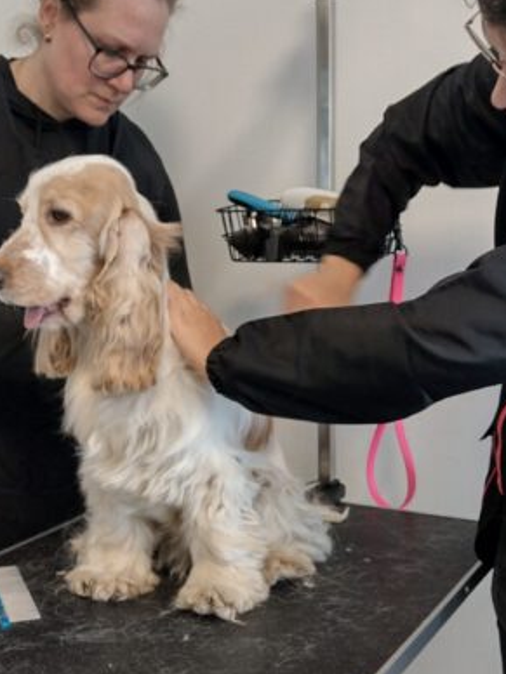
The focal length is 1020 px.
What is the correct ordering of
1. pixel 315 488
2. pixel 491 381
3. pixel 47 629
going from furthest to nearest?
pixel 315 488 → pixel 47 629 → pixel 491 381

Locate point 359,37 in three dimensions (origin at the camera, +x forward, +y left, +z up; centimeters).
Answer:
(194, -20, 55)

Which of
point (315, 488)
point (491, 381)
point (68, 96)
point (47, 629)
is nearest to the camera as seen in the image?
point (491, 381)

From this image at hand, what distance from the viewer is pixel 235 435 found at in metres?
1.51

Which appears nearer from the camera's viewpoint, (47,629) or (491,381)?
(491,381)

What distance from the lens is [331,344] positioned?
1.06 m

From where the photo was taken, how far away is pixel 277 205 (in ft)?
5.52

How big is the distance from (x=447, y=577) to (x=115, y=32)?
962 mm

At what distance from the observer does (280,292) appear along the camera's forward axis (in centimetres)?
209

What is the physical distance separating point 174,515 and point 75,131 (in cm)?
66

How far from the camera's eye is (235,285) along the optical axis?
2.13 meters

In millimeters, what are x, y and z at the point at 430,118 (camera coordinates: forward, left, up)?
(1498, -255, 310)

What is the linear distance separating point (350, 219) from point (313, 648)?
2.03 ft

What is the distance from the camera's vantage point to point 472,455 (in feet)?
6.38

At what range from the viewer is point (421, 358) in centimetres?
100

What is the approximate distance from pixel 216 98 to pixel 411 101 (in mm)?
653

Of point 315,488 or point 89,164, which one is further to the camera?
point 315,488

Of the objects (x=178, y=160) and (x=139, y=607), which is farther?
(x=178, y=160)

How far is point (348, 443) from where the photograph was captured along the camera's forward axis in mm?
2097

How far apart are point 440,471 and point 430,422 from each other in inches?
3.9

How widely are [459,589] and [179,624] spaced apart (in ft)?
1.43

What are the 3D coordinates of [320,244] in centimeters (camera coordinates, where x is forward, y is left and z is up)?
(164, -11, 15)

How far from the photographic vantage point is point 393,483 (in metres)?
2.06
